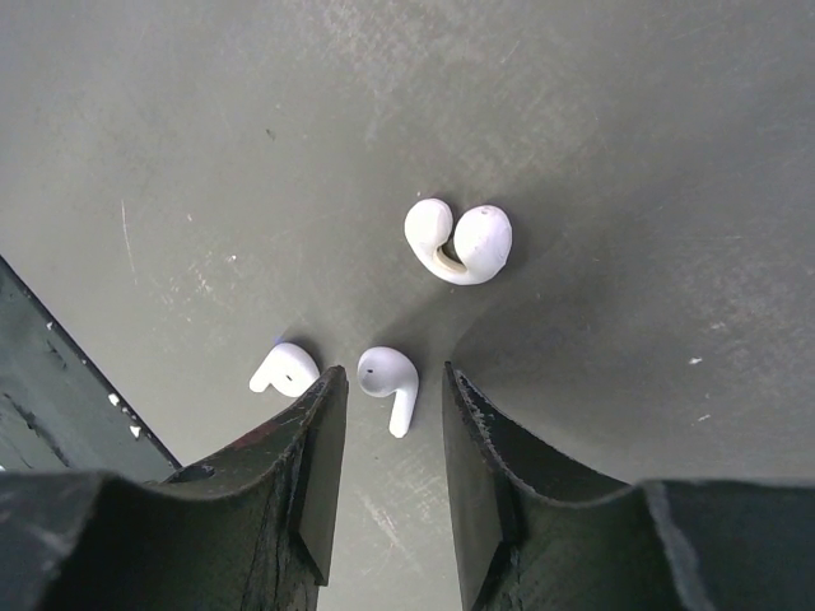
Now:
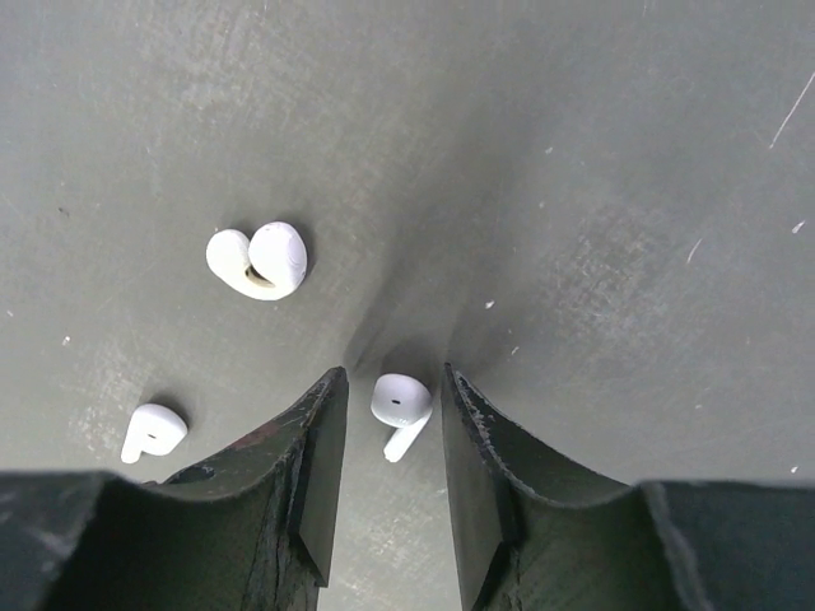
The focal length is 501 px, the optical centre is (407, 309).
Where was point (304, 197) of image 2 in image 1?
[527, 187]
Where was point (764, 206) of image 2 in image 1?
out of view
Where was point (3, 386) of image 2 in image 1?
[162, 282]
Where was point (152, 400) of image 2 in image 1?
[294, 340]
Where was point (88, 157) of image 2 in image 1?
[312, 85]
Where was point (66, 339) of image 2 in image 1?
[233, 257]
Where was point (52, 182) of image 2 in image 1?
[269, 102]
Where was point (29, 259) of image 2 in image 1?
[223, 171]
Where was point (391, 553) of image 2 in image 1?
hidden
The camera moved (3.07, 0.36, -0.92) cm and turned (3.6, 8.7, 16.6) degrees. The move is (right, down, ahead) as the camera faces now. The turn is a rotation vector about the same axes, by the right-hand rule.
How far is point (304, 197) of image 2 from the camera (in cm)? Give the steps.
In image 1: (527, 187)
Lens distortion: small
Corrected for the turn = (527, 187) rotated by (-3.6, -8.7, -16.6) degrees = (415, 204)
Parallax in x = 415 - 304 = 111 px
Pixels from centre = 415 - 407 = 8 px
Depth = (focal length * move right - pixels from centre * move ahead) / parallax = (501 * 3.07 - 8 * (-0.92)) / 111 = (1538.07 - (-7.36)) / 111 = 1545.43 / 111 = 13.9 cm
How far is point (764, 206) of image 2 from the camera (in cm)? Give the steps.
In image 1: out of view, so can't triangulate
Estimated depth ~ 12.2 cm
